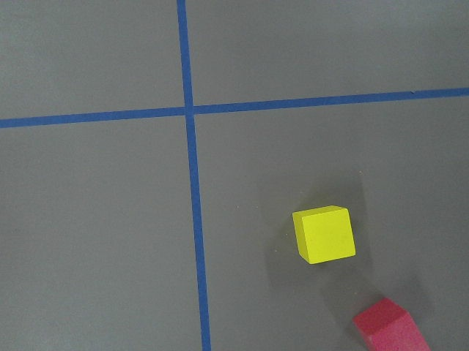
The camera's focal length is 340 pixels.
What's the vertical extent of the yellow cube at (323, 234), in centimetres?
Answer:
5.1 cm
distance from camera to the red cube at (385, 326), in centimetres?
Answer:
35.1 cm
